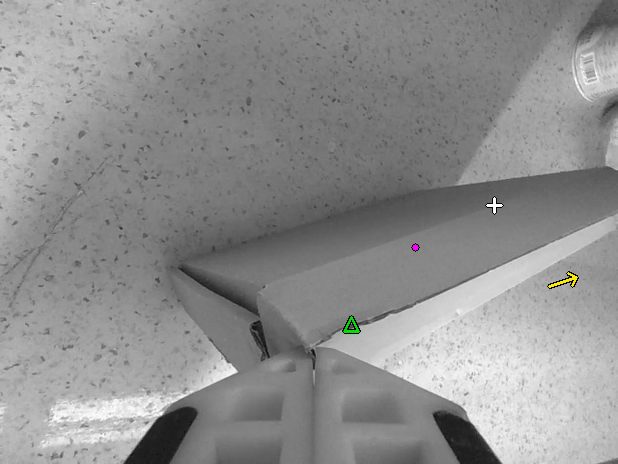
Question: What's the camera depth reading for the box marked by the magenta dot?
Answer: 12.1 centimeters

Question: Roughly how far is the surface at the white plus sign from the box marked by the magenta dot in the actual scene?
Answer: 5.1 centimeters

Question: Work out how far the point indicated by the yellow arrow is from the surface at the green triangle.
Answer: 41.9 centimeters

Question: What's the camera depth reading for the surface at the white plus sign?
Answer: 14.9 centimeters

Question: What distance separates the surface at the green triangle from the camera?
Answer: 9.0 centimeters

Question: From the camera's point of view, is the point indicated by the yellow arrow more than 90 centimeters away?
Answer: No

